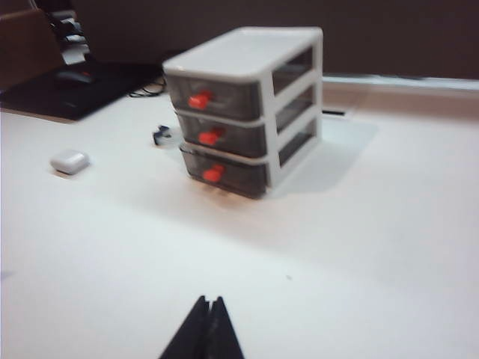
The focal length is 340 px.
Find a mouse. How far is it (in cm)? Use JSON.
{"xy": [67, 78], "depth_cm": 81.8}
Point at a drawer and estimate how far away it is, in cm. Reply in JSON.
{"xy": [243, 141], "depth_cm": 36.9}
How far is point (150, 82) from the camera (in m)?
0.838
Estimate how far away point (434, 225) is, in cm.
35.1
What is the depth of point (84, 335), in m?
0.298
